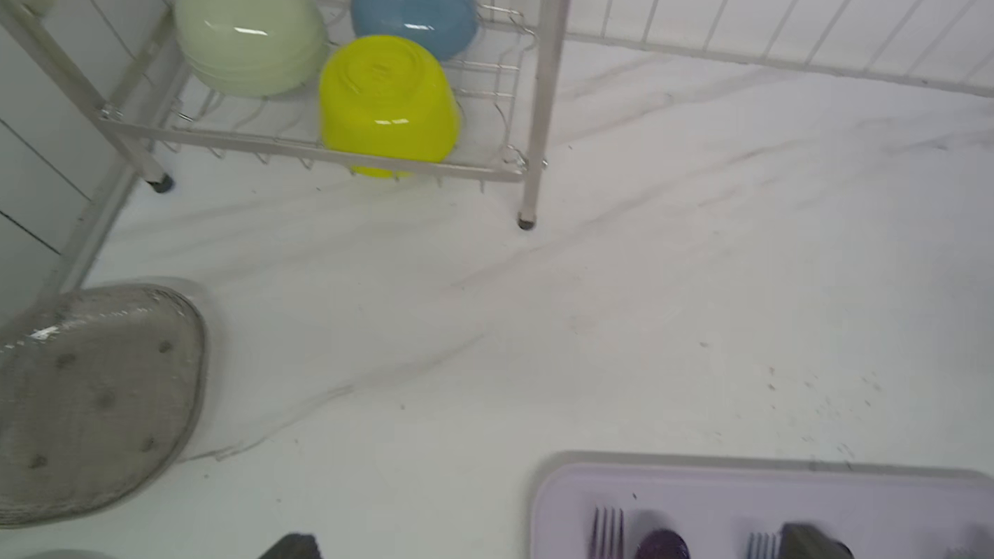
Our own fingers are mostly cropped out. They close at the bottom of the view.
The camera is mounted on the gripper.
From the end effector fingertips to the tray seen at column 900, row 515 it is 39.0 cm.
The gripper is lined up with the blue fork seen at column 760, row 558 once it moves 16.3 cm right and 21.4 cm down.
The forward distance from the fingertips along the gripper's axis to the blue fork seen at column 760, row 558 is 14.2 cm.
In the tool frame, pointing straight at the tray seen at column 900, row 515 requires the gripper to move down.
